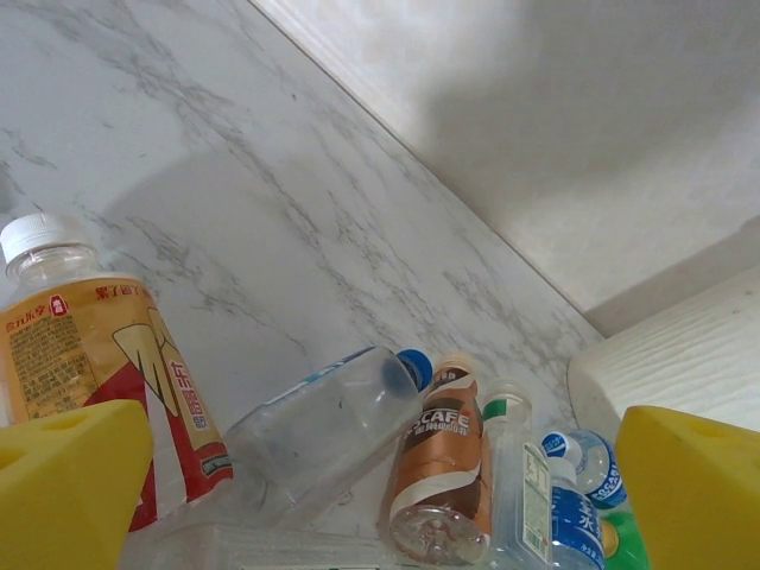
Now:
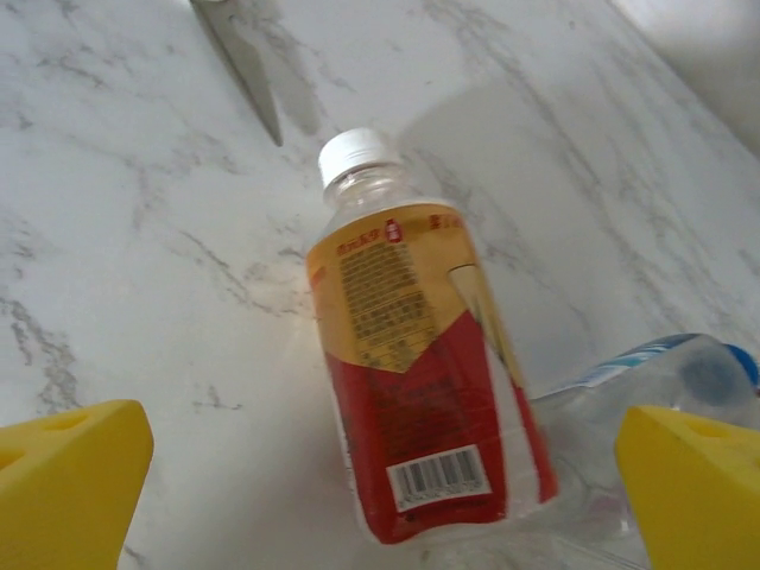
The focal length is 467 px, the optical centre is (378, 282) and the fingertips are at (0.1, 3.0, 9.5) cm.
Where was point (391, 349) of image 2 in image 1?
[57, 406]
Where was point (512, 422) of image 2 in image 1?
[165, 444]
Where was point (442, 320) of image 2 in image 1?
[103, 373]
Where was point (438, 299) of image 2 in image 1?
[101, 357]
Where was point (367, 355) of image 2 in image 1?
[36, 414]
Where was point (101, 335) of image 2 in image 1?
out of view
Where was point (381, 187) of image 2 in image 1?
[70, 263]
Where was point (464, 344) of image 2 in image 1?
[124, 390]
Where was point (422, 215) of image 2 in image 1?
[88, 289]
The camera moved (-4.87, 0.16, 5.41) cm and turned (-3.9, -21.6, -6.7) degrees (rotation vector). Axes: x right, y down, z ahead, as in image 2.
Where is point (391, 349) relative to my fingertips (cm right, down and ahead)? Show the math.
Same point in image 1: (57, 406)
Lens distortion: small
With the camera's turn undone = (57, 406) rotated by (3.9, 21.6, 6.7) degrees = (265, 333)
Parallax in x = 265 - 391 = -126 px
Pixels from centre = 265 - 378 = -113 px
Depth = (focal length * move right - pixels from centre * move ahead) / parallax = (467 * (-4.87) - (-113) * 5.41) / (-126) = (-2274.29 - (-611.33)) / (-126) = -1662.96 / (-126) = 13.2 cm
Right of the camera = (x - centre x) * depth / focal length = (391 - 378) * 13.2 / 467 = 0.4 cm
Down from the camera = (y - centre y) * depth / focal length = (349 - 282) * 13.2 / 467 = 1.9 cm
From the fingertips = (right, down, depth) - fingertips = (0.4, 1.9, 13.2) - (0.1, 3.0, 9.5) = (0.3, -1.1, 3.7) cm
Would closing now pinch that exact spot? no
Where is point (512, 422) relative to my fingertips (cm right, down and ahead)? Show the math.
Same point in image 1: (165, 444)
Lens distortion: small
With the camera's turn undone = (165, 444) rotated by (3.9, 21.6, 6.7) degrees = (343, 382)
Parallax in x = 343 - 512 = -169 px
Pixels from centre = 343 - 378 = -35 px
Depth = (focal length * move right - pixels from centre * move ahead) / parallax = (467 * (-4.87) - (-35) * 5.41) / (-169) = (-2274.29 - (-189.35)) / (-169) = -2084.94 / (-169) = 12.3 cm
Right of the camera = (x - centre x) * depth / focal length = (512 - 378) * 12.3 / 467 = 3.5 cm
Down from the camera = (y - centre y) * depth / focal length = (422 - 282) * 12.3 / 467 = 3.7 cm
From the fingertips = (right, down, depth) - fingertips = (3.5, 3.7, 12.3) - (0.1, 3.0, 9.5) = (3.4, 0.7, 2.8) cm
Would closing now pinch that exact spot? no
